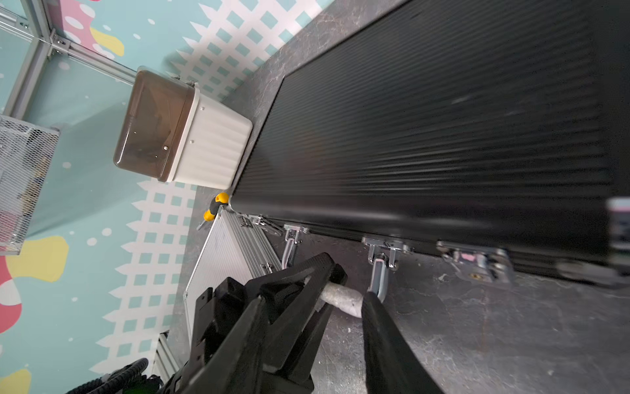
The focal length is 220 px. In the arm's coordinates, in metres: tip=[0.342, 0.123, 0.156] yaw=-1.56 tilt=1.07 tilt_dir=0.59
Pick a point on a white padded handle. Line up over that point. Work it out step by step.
White padded handle: pixel (341, 300)
Going straight down, the gripper lands at: (429, 300)
Error right in the image ≈ -0.027 m
Error up in the image ≈ 0.002 m
Image right, in the arm's axes = (cos(yaw), sin(yaw)) = (cos(-1.56), sin(-1.56)) = (0.011, -1.000)
Image up, in the arm's axes = (-sin(yaw), cos(yaw)) = (1.000, 0.011)
Move = error right × image right + error up × image up = -0.027 × (0.011, -1.000) + 0.002 × (1.000, 0.011) = (0.002, 0.027) m
New position = tip + move = (0.342, 0.123) + (0.002, 0.027) = (0.344, 0.150) m
Distance to move = √(0.002² + 0.027²) = 0.027 m
Already lined up (within 0.02 m)? 0.027 ≥ 0.02, so no
